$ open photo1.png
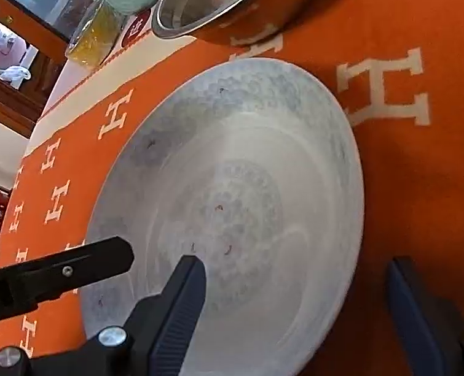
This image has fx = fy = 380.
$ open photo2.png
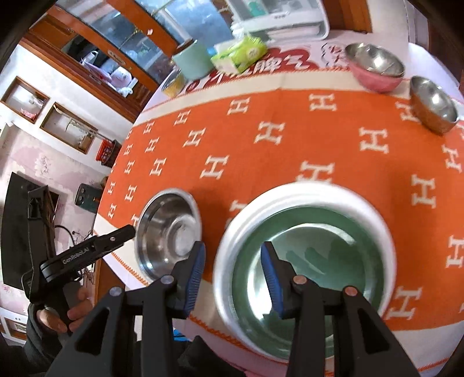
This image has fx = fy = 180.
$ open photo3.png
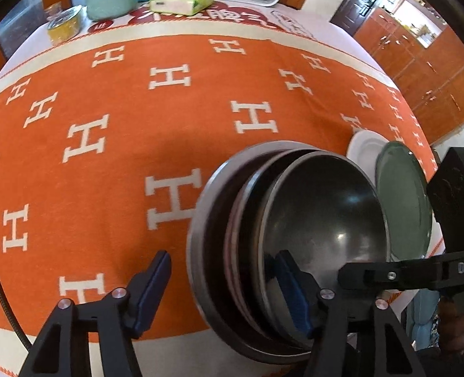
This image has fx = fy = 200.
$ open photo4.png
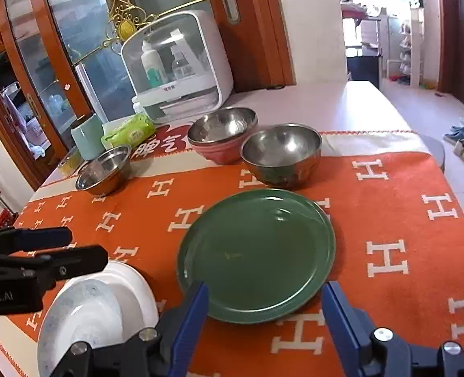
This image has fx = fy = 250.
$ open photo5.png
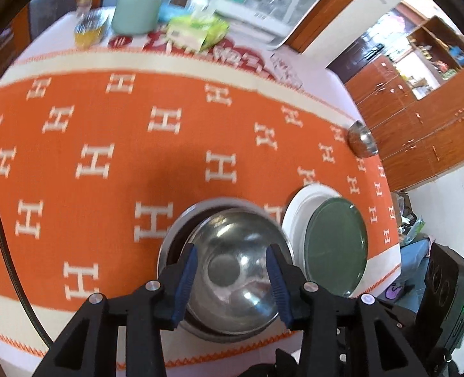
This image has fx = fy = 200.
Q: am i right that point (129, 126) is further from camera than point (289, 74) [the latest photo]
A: no
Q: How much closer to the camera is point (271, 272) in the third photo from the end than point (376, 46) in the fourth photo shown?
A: 74.0 in
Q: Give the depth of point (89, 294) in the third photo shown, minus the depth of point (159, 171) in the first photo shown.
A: -4.8 in
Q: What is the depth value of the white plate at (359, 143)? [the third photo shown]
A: about 8.4 in
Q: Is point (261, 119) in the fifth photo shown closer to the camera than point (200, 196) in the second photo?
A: no
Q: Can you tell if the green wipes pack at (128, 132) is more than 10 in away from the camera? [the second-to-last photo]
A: yes
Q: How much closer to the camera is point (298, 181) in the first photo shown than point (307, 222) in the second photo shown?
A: 1.6 in
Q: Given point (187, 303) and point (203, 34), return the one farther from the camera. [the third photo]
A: point (203, 34)
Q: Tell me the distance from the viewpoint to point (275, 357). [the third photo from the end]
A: about 3.3 in
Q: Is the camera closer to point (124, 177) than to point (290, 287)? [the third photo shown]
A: no
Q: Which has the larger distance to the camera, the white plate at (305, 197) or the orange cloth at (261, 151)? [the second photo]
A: the orange cloth
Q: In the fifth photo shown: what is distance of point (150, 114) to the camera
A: about 10.2 in
